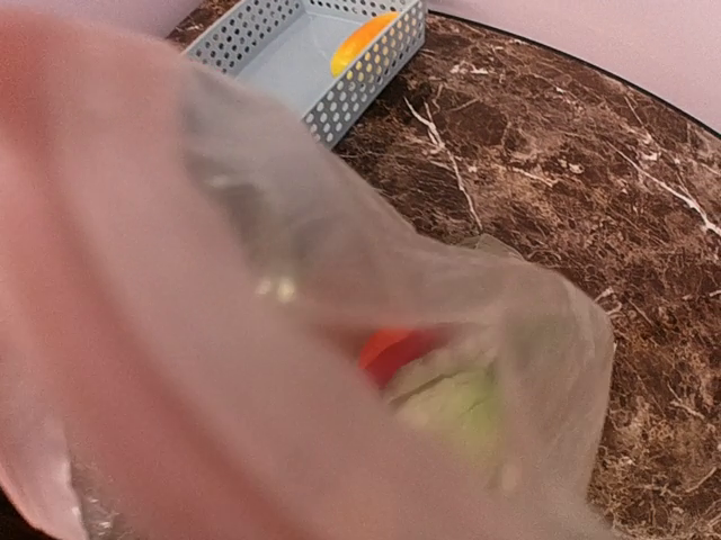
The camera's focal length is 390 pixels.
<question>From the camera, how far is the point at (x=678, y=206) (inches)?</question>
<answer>11.7 in</answer>
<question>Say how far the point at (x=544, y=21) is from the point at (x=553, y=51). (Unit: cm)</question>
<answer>4.3 cm</answer>
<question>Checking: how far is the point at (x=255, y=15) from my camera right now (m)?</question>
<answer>0.407 m</answer>
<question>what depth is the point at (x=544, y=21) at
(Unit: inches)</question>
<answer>14.9 in</answer>
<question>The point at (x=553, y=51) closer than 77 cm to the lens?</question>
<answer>yes</answer>
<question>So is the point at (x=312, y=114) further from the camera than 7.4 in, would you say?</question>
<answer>yes</answer>
